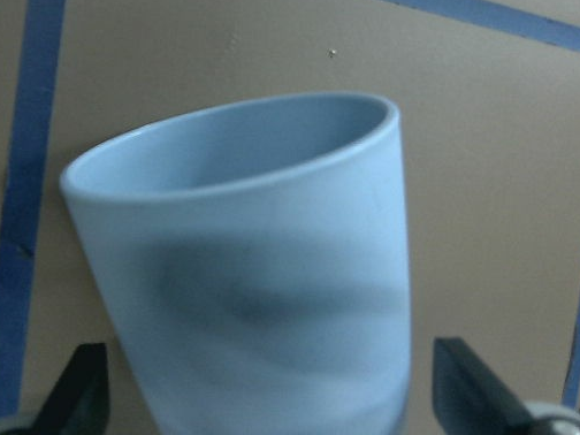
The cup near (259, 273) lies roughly 43 mm from the fingertips.
